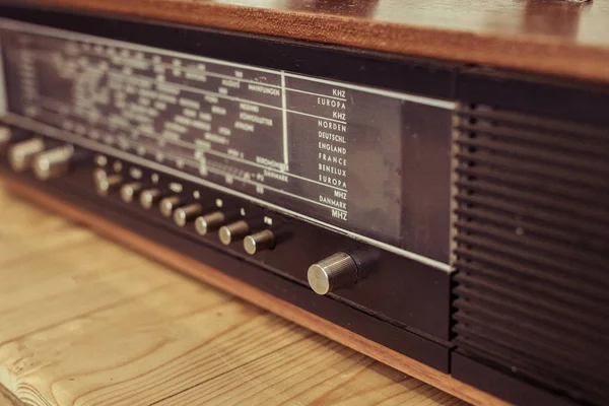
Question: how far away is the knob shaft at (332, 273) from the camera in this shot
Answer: About 47.4 cm from the camera.

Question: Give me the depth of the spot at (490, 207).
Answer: Roughly 42.5 cm from the viewpoint.

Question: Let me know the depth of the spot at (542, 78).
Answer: Somewhere near 39.9 cm.

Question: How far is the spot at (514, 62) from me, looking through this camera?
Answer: I'd estimate 39.9 cm.

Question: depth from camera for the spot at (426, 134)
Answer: I'd say 43.8 cm.

